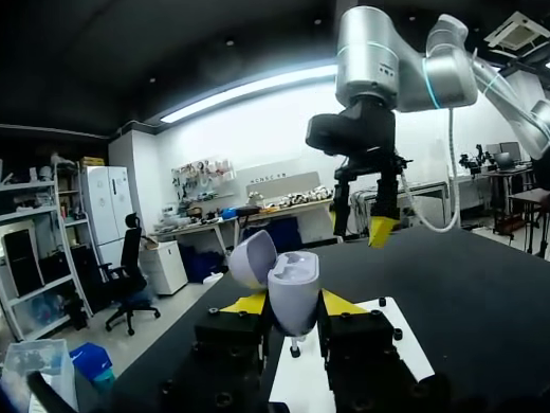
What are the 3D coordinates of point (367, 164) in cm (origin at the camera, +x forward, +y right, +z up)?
(25.8, 11.5, 5.3)

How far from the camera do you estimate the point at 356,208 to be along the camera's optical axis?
264.8 cm

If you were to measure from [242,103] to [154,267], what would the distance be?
266.8 centimetres

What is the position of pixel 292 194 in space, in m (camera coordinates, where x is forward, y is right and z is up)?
(3.030, 0.236, 0.165)

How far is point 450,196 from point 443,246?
2.739 m

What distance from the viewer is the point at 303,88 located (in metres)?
3.019

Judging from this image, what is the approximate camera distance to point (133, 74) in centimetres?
255.3

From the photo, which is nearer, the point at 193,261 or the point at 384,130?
the point at 384,130

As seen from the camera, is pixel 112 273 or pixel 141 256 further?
pixel 141 256

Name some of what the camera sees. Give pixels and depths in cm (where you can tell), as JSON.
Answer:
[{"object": "earbud case", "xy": [294, 287], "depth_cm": 9.2}, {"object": "desk", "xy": [493, 301]}]

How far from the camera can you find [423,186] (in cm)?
196.3

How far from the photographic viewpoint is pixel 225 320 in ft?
0.260

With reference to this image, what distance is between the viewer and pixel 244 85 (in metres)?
2.666

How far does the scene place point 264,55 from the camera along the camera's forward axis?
270.1 centimetres

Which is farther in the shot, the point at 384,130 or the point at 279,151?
the point at 279,151

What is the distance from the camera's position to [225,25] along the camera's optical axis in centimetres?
217.7

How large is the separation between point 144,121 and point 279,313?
4116mm

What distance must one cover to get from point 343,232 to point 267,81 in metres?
2.889
